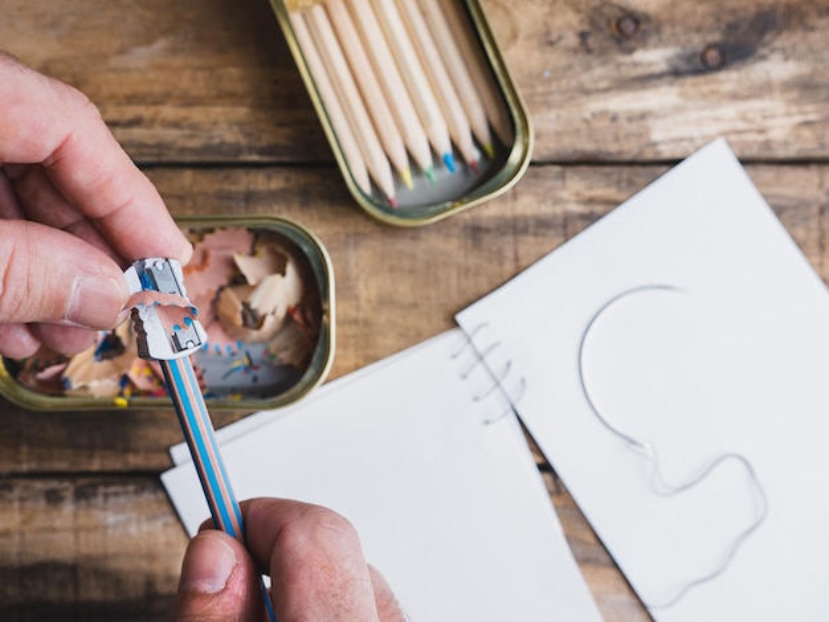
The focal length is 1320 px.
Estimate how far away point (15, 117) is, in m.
0.353
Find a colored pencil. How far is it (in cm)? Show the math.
Pixel: (331, 103)
Endpoints: (293, 12), (368, 193)
Size in the image = √((368 - 293)² + (193 - 12)²) = 196 px
True size ≈ 6.0 cm
Distance = focal length × true size / size in the image = 1320 × 6.0 / 196 = 40.4 cm
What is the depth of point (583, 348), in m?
0.421
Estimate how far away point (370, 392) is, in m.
0.418
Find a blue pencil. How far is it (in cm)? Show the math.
Pixel: (183, 385)
Endpoints: (146, 261), (270, 618)
Size in the image = √((270 - 146)² + (618 - 261)²) = 378 px
True size ≈ 9.7 cm
Distance = focal length × true size / size in the image = 1320 × 9.7 / 378 = 33.9 cm
